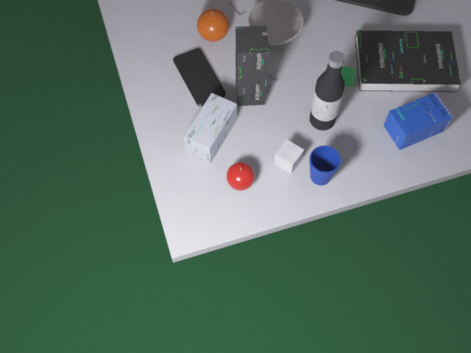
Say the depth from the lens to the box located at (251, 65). 1.32 m.
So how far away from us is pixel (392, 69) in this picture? 1.47 m.
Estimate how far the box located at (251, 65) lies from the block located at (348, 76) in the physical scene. 0.27 m.
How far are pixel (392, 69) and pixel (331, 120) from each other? 0.21 m.
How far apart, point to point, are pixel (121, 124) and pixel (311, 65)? 1.00 m.
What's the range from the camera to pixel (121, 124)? 2.31 m.
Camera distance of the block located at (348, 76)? 1.46 m.
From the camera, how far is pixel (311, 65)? 1.51 m.
